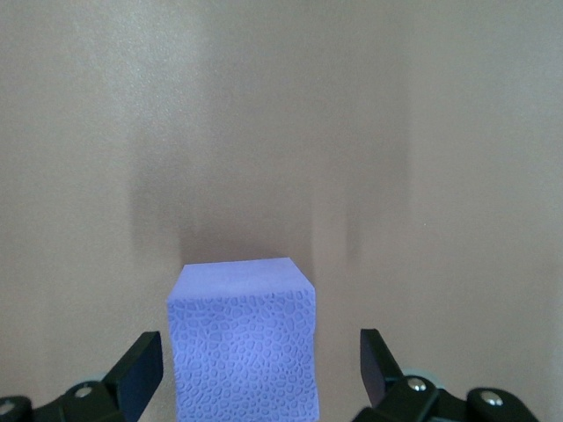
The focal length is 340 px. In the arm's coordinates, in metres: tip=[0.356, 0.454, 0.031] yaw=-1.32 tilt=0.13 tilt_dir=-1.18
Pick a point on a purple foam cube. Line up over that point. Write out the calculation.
Purple foam cube: pixel (241, 316)
Where the gripper would land: (261, 336)
Error right in the image: about -0.009 m
Error up in the image: about 0.021 m
Image right, in the arm's axes = (cos(yaw), sin(yaw)) = (cos(-1.32), sin(-1.32)) = (0.248, -0.969)
Image up, in the arm's axes = (-sin(yaw), cos(yaw)) = (0.969, 0.248)
Move = error right * image right + error up * image up = -0.009 * (0.248, -0.969) + 0.021 * (0.969, 0.248) = (0.018, 0.014) m
New position = tip + move = (0.356, 0.454) + (0.018, 0.014) = (0.374, 0.468) m
Distance to move = sqrt(0.018^2 + 0.014^2) = 0.023 m
Lined up before moving (within 0.02 m)? 0.023 >= 0.02, so no
